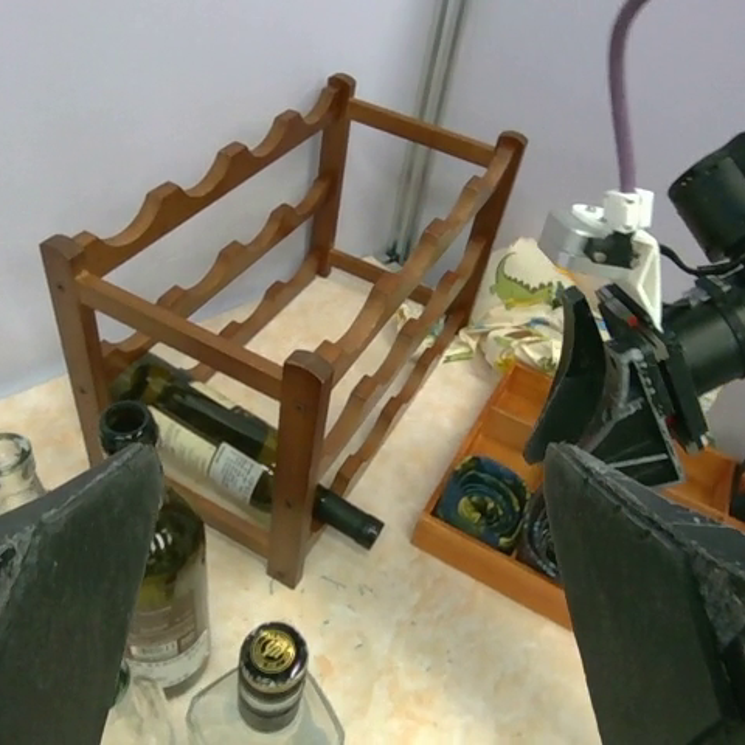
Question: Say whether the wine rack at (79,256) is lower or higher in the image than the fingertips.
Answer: higher

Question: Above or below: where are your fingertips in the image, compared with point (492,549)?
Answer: above

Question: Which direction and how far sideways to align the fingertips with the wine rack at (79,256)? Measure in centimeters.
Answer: left by 19.0 cm

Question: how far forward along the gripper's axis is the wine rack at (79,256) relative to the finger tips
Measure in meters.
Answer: around 0.285 m

